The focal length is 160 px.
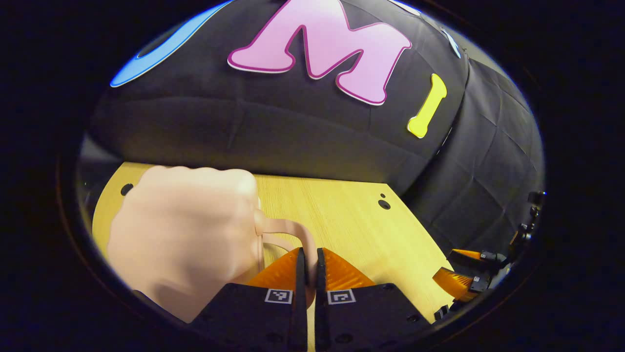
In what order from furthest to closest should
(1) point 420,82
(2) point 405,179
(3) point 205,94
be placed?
1. (2) point 405,179
2. (1) point 420,82
3. (3) point 205,94

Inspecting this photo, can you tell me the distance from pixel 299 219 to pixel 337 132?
0.931ft

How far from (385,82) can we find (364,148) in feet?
0.845

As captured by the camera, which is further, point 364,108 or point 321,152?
point 321,152

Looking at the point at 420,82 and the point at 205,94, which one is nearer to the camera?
the point at 205,94

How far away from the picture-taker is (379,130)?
44.0 centimetres

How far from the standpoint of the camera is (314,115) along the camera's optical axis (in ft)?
1.142

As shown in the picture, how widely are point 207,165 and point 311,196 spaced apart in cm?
34.5

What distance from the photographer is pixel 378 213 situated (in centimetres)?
53.4

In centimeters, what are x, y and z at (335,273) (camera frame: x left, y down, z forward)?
(-1.2, 6.8, 8.4)

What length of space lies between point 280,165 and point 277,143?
100mm

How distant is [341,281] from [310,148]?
0.407 m

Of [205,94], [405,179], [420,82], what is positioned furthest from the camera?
[405,179]

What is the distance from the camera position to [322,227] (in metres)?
0.409

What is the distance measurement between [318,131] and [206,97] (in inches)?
11.56

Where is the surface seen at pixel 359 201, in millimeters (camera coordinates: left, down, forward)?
(-159, 90, 558)

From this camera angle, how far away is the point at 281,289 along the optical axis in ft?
0.209

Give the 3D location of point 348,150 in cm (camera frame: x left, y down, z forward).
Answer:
(-10.3, -10.3, 48.9)

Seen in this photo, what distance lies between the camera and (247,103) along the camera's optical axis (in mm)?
274

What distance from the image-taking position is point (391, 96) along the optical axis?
1.111 feet

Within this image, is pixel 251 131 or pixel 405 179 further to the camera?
pixel 405 179

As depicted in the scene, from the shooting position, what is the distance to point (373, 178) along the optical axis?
0.680 meters

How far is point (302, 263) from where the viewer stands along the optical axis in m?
0.098
